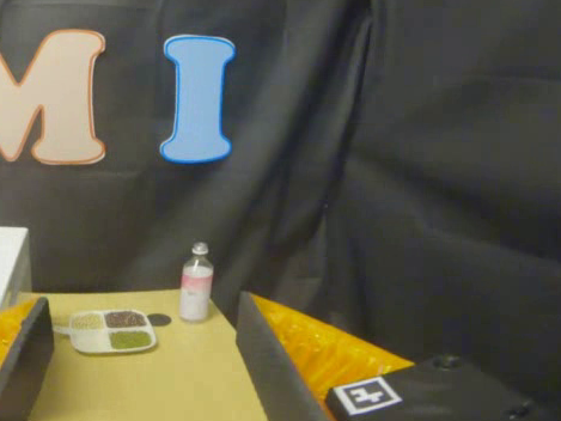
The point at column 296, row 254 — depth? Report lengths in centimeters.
105.8
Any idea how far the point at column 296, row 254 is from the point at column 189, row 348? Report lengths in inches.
17.9
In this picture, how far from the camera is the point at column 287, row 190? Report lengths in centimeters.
97.0
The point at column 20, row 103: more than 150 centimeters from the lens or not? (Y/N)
N.
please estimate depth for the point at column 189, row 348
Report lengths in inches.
27.1
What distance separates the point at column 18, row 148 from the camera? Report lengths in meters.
0.614
